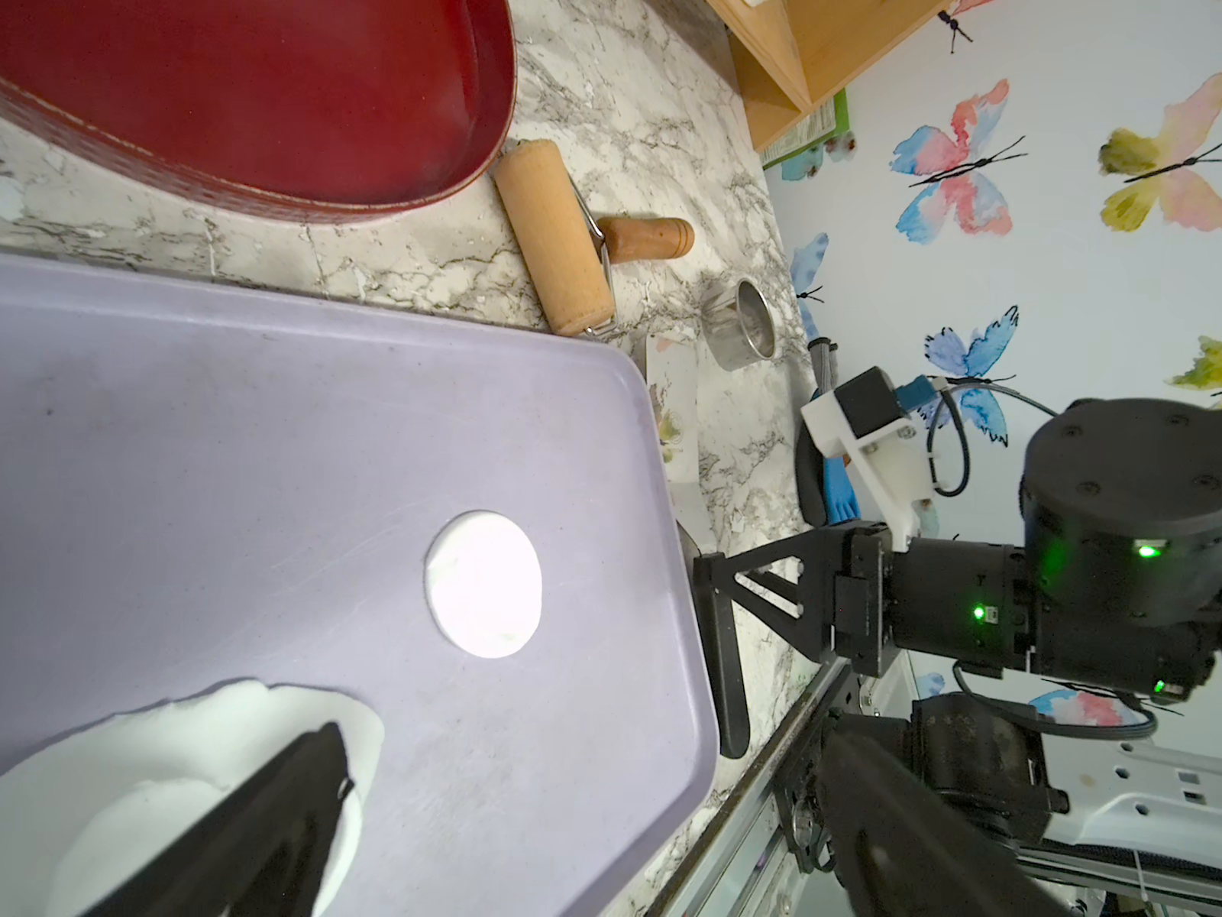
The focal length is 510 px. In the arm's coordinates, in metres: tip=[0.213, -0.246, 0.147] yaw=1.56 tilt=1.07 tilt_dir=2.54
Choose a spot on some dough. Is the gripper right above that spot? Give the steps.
Dough: at (485, 581)
Going straight down, the gripper lands at: (315, 717)
Gap right in the image ≈ 0.066 m
Gap up in the image ≈ 0.052 m
Image right, in the arm's axes = (cos(yaw), sin(yaw)) = (cos(1.56), sin(1.56)) = (0.011, 1.000)
Image up, in the arm's axes = (-sin(yaw), cos(yaw)) = (-1.000, 0.011)
Move = gap right × image right + gap up × image up = 0.066 × (0.011, 1.000) + 0.052 × (-1.000, 0.011) = (-0.051, 0.067) m
Goal = tip + move = (0.213, -0.246) + (-0.051, 0.067) = (0.162, -0.179) m
Distance to move = √((-0.051)² + 0.067²) = 0.084 m
Lined up (within 0.02 m)? 0.084 ≥ 0.02, so no
